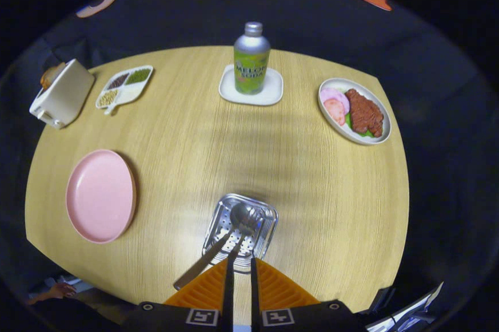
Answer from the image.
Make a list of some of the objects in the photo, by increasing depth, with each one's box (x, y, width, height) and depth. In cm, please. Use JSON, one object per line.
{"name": "green bottle", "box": [234, 22, 36, 73], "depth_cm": 20.9}
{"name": "metal tray", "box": [201, 193, 77, 81], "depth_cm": 28.9}
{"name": "metal ladle", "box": [173, 203, 89, 87], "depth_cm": 29.1}
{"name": "pink plate", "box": [66, 149, 70, 95], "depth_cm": 30.3}
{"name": "white divided dish", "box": [95, 65, 59, 50], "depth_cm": 33.8}
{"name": "white divided dish", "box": [318, 78, 74, 67], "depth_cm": 33.9}
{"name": "white divided dish", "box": [219, 64, 65, 42], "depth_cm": 34.6}

